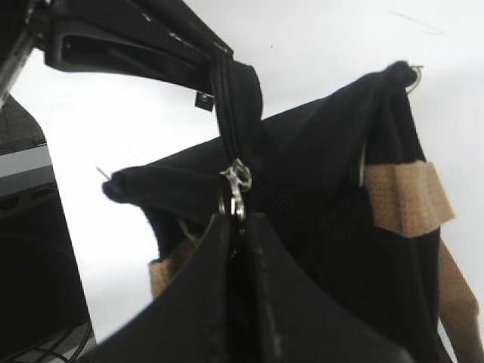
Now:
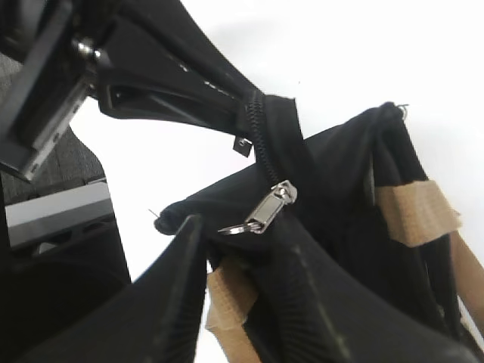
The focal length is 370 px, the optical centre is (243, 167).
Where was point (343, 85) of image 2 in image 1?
[315, 50]
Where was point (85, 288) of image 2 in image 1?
[32, 258]
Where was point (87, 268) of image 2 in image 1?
[35, 238]
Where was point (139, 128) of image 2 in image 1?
[84, 87]
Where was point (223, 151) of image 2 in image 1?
[181, 117]
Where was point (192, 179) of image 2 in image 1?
[145, 147]
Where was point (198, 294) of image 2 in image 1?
on the gripper
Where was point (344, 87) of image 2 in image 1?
[316, 51]
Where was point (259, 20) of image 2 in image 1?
out of view
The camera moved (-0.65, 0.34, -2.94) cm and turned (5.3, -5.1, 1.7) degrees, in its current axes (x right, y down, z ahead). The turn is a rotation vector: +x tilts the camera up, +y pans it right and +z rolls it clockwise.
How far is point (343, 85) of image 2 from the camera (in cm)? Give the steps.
In image 1: (315, 50)
Lens distortion: small
With the camera's turn undone = (315, 50) rotated by (-5.3, 5.1, -1.7) degrees = (345, 82)
Shift in y = 82 − 85 = -3 px, too small to triangulate
Depth by eye ≈ 34.8 cm
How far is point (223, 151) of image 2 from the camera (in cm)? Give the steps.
In image 1: (181, 117)
Lens distortion: small
With the camera's turn undone = (181, 117) rotated by (-5.3, 5.1, -1.7) degrees = (214, 153)
Shift in x = 214 − 223 = -9 px, too small to triangulate
Depth by eye ≈ 36.3 cm
